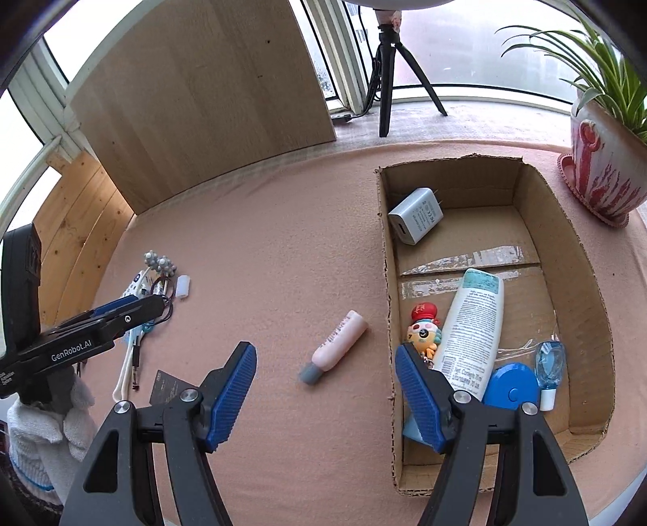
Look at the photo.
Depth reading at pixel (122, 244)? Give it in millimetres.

473

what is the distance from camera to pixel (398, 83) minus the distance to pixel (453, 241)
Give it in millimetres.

169

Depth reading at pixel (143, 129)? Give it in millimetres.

337

